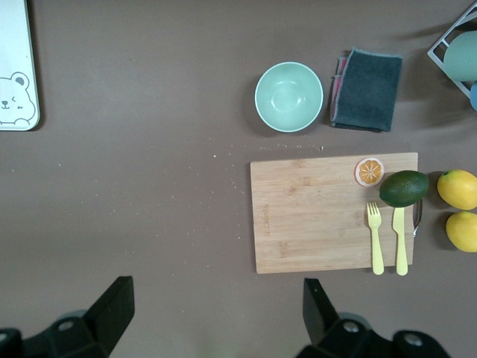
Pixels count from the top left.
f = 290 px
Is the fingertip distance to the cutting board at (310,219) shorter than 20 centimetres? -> No.
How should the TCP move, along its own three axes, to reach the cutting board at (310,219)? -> Right by 15.7 centimetres, then down by 6.9 centimetres, then forward by 41.5 centimetres.
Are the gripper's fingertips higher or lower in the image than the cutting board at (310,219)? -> Lower.
